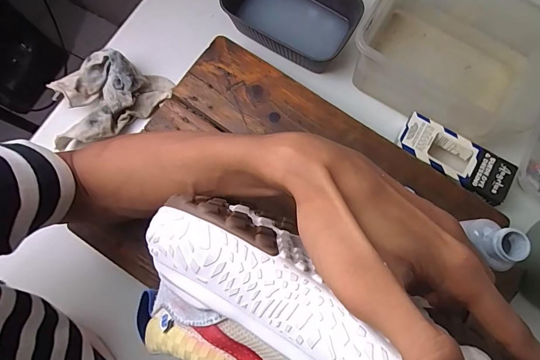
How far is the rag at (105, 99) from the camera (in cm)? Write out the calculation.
Endpoints: (56, 136), (174, 84)
Actual size ≈ 16.0 cm
Apparent size = √((174 - 56)² + (136 - 84)²) = 129 px
Focal length ≈ 340 px
Depth = focal length · actual size / apparent size = 340 · 16.0 / 129 = 42.2 cm
